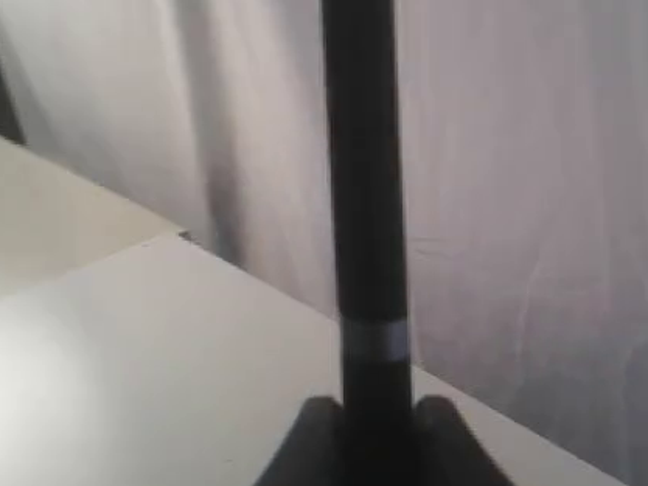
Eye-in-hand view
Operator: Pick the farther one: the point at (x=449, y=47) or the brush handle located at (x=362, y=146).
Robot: point at (x=449, y=47)
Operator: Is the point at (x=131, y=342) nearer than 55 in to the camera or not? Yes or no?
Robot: yes
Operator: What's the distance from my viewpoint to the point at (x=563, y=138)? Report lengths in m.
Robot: 0.626
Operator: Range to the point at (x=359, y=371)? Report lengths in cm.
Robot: 10.7
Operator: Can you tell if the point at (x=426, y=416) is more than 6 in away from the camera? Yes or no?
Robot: no
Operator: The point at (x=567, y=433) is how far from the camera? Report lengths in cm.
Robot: 74.9
